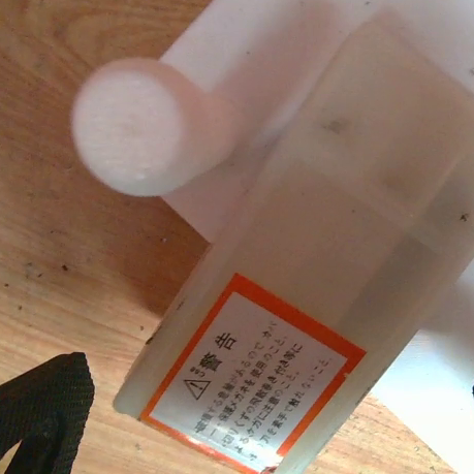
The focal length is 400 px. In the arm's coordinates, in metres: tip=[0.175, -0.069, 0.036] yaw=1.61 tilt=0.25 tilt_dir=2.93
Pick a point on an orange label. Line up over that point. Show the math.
Orange label: pixel (261, 366)
Where the gripper would land: (281, 372)
Offset right in the image ≈ -0.005 m
Offset up in the image ≈ 0.005 m
Image right, in the arm's axes = (cos(yaw), sin(yaw)) = (cos(1.61), sin(1.61)) = (-0.039, 0.999)
Image up, in the arm's axes = (-sin(yaw), cos(yaw)) = (-0.999, -0.039)
Move = offset right · image right + offset up · image up = -0.005 · (-0.039, 0.999) + 0.005 · (-0.999, -0.039) = (-0.005, -0.005) m
New position = tip + move = (0.175, -0.069) + (-0.005, -0.005) = (0.170, -0.074) m
Length of the move = √((-0.005)² + (-0.005)²) = 0.007 m
Lined up already (within 0.02 m)? 0.007 < 0.02, so yes
